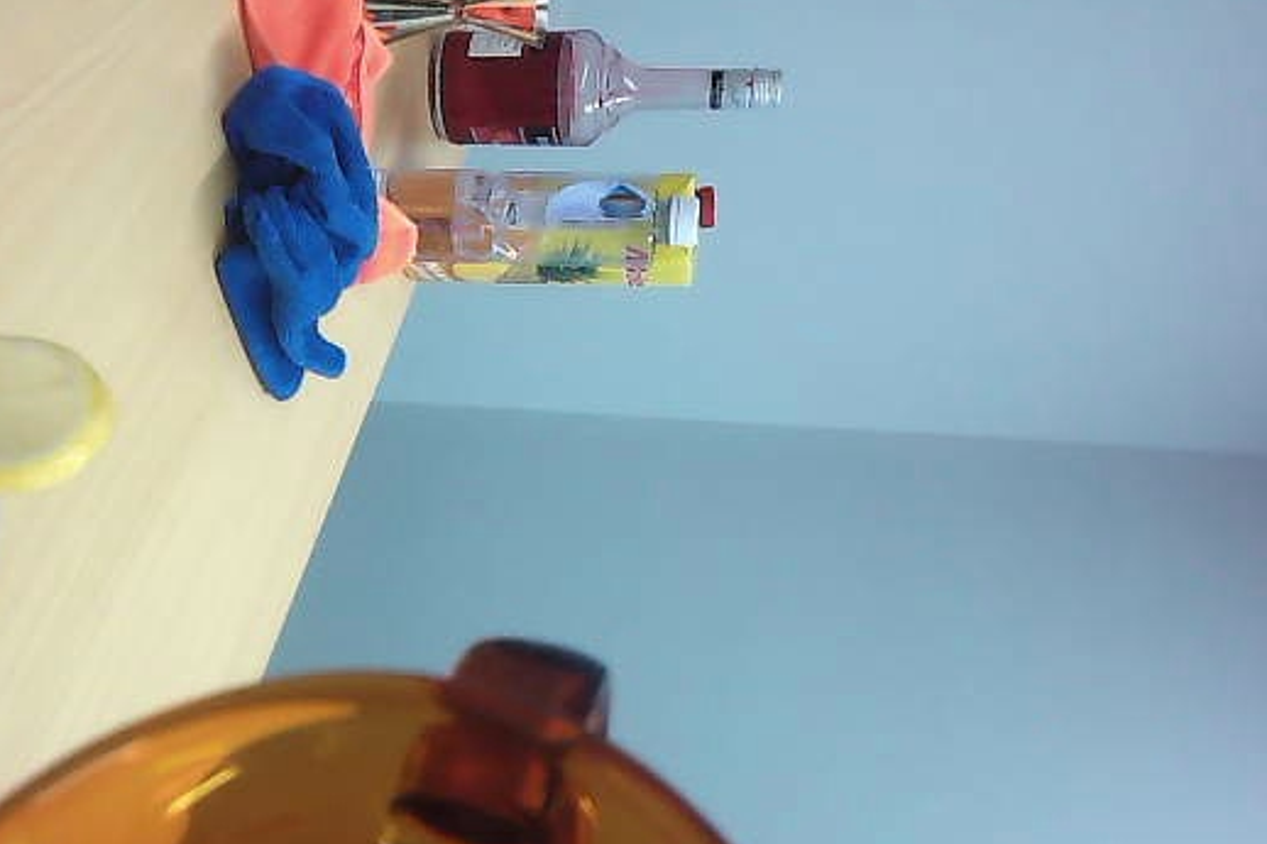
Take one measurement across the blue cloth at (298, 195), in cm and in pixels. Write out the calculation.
Actual size ≈ 17.2 cm
Edges: (289, 395), (305, 75)
Apparent size = √((305 - 289)² + (395 - 75)²) = 320 px
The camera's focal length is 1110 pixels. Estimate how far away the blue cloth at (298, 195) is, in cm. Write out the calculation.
Distance from the camera = focal length × actual size / apparent size = 1110 × 17.2 / 320 = 59.7 cm
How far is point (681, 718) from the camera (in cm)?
196.0
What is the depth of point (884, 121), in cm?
184.5
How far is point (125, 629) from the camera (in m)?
0.525
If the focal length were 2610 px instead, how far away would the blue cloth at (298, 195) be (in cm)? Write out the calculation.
Distance from the camera = focal length × actual size / apparent size = 2610 × 17.2 / 320 = 140.3 cm
